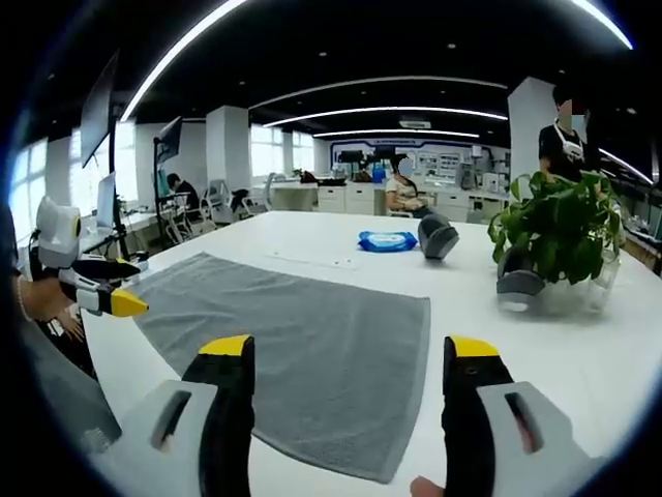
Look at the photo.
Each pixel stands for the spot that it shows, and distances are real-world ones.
(1) What's the length of the vector from pixel (x=241, y=174) to pixel (x=279, y=142)? Reply in plain English.
Solution: Close to 6.8 feet.
(2) How far away from the viewer does pixel (x=299, y=161) sit? Reply in plain English.
Solution: That's 19.1 feet.
(3) Tell me the distance between the camera and pixel (x=279, y=142). Reply in plain English.
Solution: Close to 18.6 feet.
(4) Tell me the distance between pixel (x=366, y=330) and pixel (x=293, y=130). Reply in plain English.
Solution: I get 21.6 feet.
(5) How far away from the viewer does pixel (x=366, y=330) sit? Reply in plain English.
Solution: Pixel (x=366, y=330) sits about 1.1 feet away.
(6) Identify whichever of pixel (x=241, y=174) and pixel (x=293, y=130) lies farther from the camera. Reply in plain English.
Solution: The more distant is pixel (x=293, y=130).
(7) Quick one: depth of pixel (x=371, y=227)? Reply in plain English.
Solution: Looks like 2.9 feet.
(8) what depth is pixel (x=393, y=267) at
Reply in plain English.
Solution: I'd say 1.8 feet.
